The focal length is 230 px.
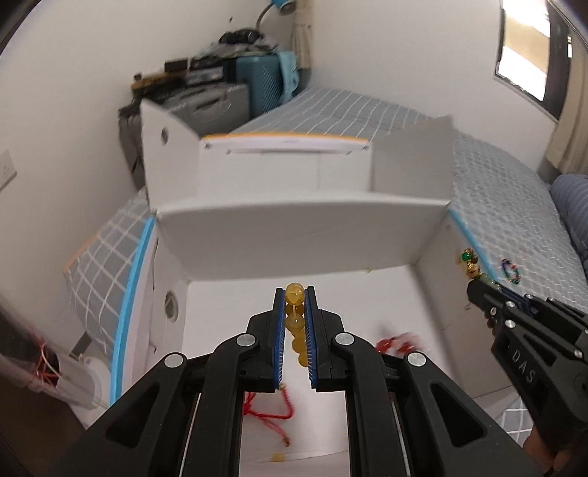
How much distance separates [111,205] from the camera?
25.19 inches

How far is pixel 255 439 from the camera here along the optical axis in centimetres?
16.0

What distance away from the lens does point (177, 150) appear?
0.27 meters

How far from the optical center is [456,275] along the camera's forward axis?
0.746 feet

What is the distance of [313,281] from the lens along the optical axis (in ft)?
0.96

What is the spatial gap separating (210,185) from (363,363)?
1.336 ft

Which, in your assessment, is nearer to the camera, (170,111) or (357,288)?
(357,288)

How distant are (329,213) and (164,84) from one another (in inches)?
28.59

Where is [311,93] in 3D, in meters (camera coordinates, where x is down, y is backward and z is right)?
(-0.724, -0.995, 0.084)

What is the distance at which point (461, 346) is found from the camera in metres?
0.21

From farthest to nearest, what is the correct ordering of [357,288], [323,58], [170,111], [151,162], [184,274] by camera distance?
[323,58]
[170,111]
[357,288]
[184,274]
[151,162]

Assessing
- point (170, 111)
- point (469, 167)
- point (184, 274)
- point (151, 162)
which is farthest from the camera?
point (469, 167)

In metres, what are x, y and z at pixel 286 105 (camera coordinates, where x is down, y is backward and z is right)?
(-0.580, -0.898, -0.035)

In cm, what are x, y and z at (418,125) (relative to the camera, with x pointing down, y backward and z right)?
(-17.2, -28.6, 18.7)

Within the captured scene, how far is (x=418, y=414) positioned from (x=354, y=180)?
0.44 meters

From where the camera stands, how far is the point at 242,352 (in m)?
0.07

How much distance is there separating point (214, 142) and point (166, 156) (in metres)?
0.18

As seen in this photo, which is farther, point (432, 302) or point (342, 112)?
point (342, 112)

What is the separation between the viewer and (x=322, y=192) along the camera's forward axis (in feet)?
1.45

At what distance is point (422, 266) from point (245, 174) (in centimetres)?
33.6

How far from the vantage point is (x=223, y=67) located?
68.7 centimetres

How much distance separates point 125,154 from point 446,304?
940 millimetres

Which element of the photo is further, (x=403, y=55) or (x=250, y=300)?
(x=403, y=55)
